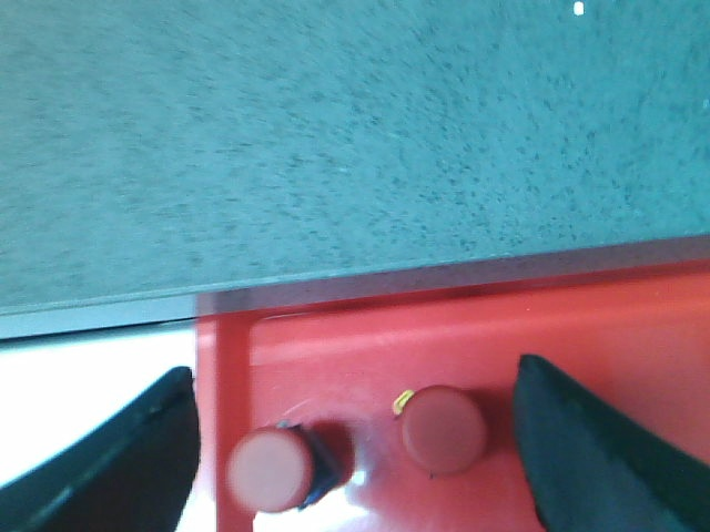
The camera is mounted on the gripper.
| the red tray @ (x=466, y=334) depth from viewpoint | 12 inches. |
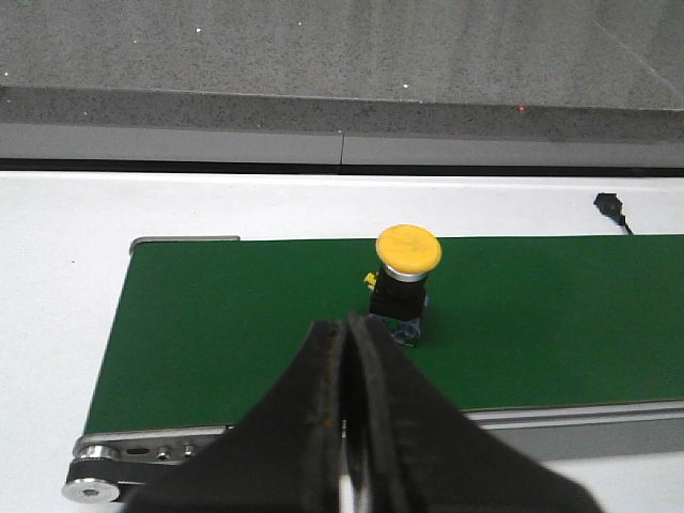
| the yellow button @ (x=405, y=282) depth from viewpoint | 12 inches. |
